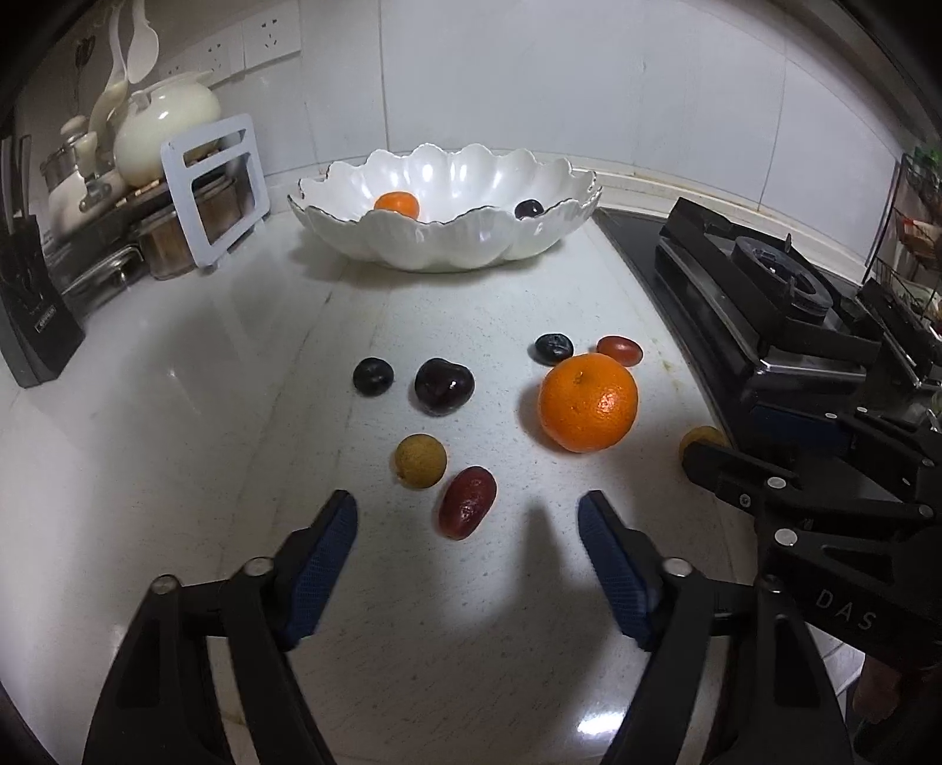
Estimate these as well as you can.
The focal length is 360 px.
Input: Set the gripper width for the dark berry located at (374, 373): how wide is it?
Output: Close to 0.022 m.
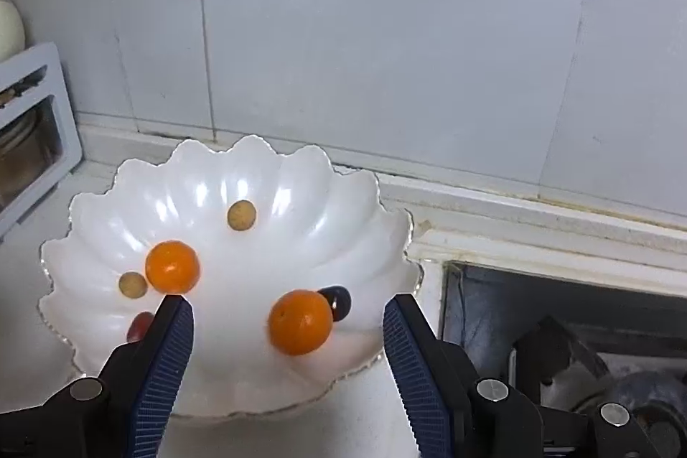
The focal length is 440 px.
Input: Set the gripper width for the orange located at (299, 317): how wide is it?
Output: Close to 0.045 m.
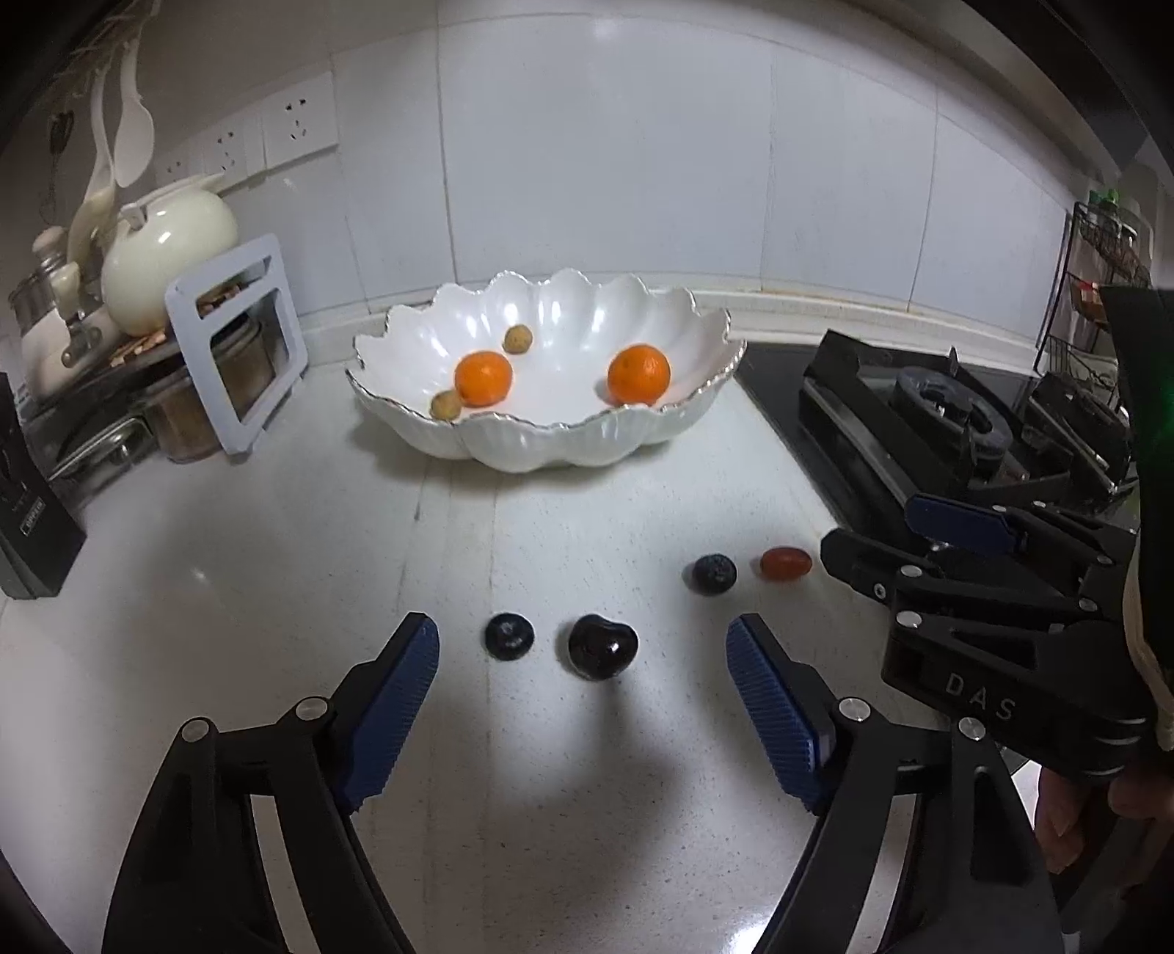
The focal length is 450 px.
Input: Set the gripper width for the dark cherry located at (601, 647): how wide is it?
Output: Close to 0.028 m.
